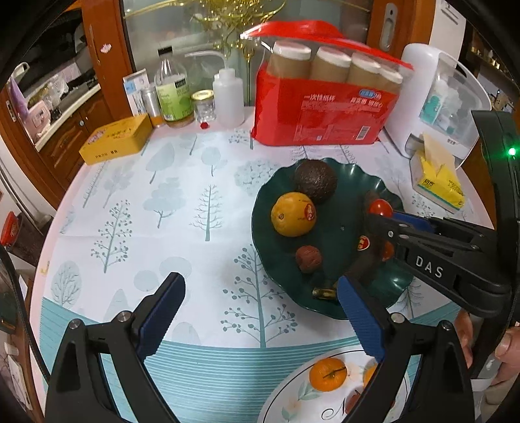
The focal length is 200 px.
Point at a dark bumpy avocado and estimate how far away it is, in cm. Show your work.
Pixel: (315, 178)
Endpoints: (297, 167), (334, 192)
Size in pixels = sqrt((334 - 297)**2 + (192 - 167)**2) = 45 px
Physical size ~ 5.9 cm
Depth = focal length * physical size / size in pixels = 200 * 5.9 / 45 = 26.2 cm
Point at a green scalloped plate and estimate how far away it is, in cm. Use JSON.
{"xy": [336, 231], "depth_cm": 25.6}
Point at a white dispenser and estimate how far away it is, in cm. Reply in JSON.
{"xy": [228, 87], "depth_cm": 32.0}
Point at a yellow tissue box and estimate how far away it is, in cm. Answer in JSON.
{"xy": [120, 138], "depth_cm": 32.1}
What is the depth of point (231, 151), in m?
0.350
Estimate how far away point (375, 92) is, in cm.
24.9
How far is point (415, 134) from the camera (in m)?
0.299
